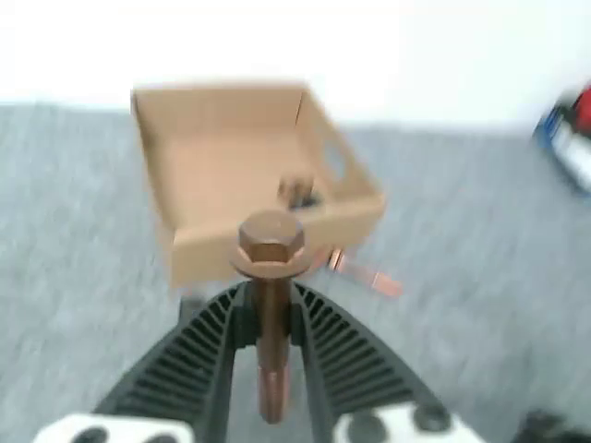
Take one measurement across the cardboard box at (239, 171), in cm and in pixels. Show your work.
Real size ≈ 19.9 cm
Edge pixels: (151, 190), (349, 148)
Apparent size = √((349 - 151)² + (190 - 148)²) = 202 px
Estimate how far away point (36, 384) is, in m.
0.278
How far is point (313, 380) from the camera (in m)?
0.092
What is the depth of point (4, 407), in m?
0.265
